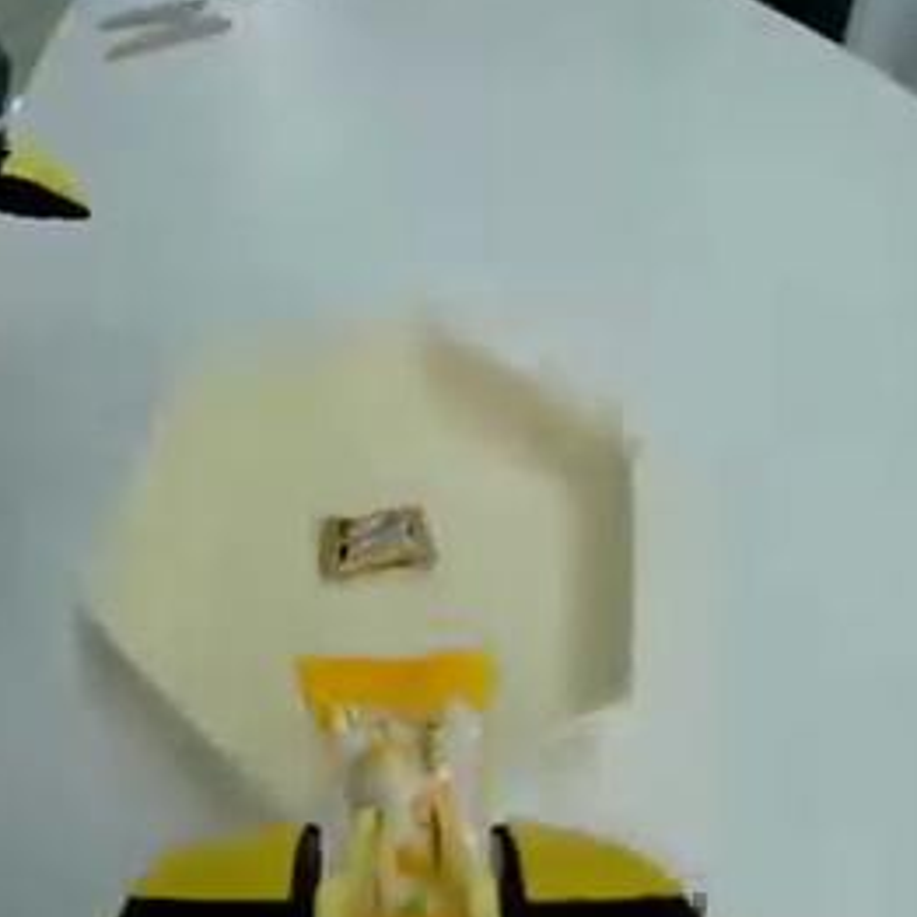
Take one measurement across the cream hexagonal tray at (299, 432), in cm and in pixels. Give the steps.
Real size: about 20.1 cm
Opposite edges: (99, 570), (631, 570)
Size in pixels = 631 - 99 = 532 px
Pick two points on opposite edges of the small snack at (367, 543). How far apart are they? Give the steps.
Real size: about 4.3 cm
Opposite edges: (321, 550), (428, 536)
Size in pixels = sqrt((428 - 321)^2 + (550 - 536)^2) = 108 px
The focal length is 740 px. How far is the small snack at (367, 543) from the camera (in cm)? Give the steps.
Distance = focal length * real size / size in pixels = 740 * 4.3 / 108 = 29.5 cm
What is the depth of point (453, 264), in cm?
42.0
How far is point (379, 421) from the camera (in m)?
0.336
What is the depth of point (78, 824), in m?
0.228
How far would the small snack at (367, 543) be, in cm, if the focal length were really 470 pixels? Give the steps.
Distance = focal length * real size / size in pixels = 470 * 4.3 / 108 = 18.7 cm
